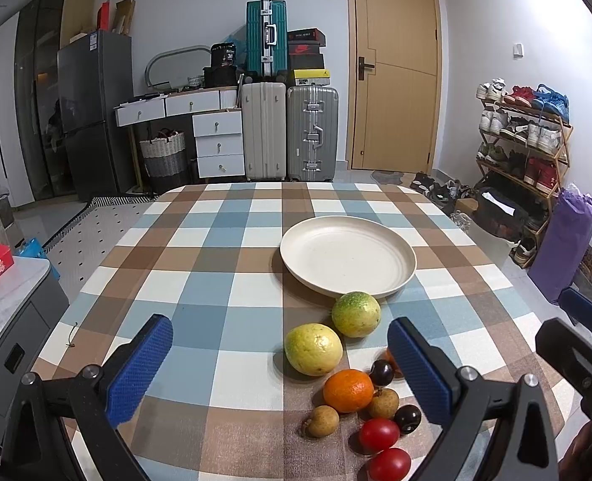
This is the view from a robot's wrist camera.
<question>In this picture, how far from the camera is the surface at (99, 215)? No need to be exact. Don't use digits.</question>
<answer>one hundred fifty-four centimetres</answer>
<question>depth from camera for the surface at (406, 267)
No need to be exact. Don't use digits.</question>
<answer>thirty-five centimetres</answer>
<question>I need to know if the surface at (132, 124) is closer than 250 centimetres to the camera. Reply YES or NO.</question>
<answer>YES</answer>
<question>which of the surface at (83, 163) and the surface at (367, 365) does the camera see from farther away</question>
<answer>the surface at (83, 163)</answer>
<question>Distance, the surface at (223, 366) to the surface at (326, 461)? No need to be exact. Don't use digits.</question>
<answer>thirteen centimetres</answer>
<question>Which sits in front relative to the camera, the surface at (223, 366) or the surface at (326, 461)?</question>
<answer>the surface at (326, 461)</answer>
